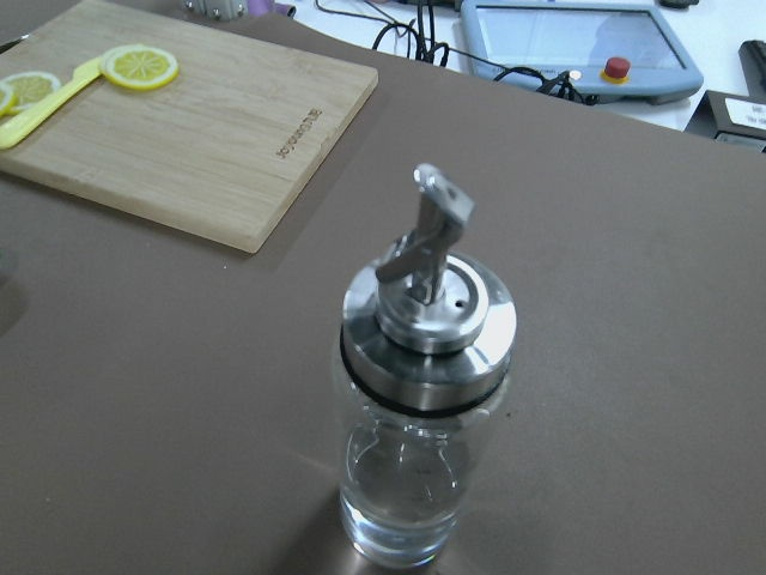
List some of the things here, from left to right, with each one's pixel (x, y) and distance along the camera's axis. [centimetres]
yellow lemon slice: [7, 95], 45.0 cm
yellow knife: [13, 131], 42.4 cm
yellow lemon slice: [29, 88], 46.7 cm
yellow lemon slice: [131, 66], 48.6 cm
wooden cutting board: [220, 152], 43.2 cm
glass oil dispenser bottle: [421, 358], 14.7 cm
black box: [721, 116], 59.0 cm

